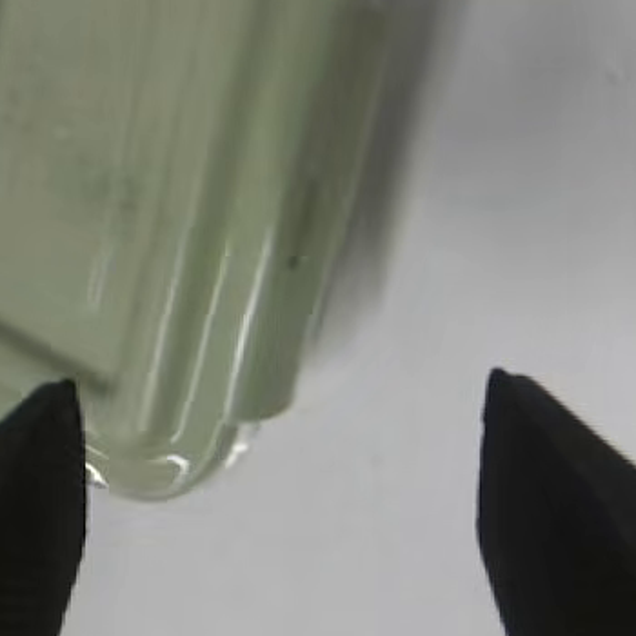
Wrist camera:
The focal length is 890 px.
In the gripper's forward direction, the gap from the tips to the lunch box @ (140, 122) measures 6.5 cm.
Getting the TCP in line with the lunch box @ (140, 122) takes 2.5 cm to the left and 2.6 cm up.
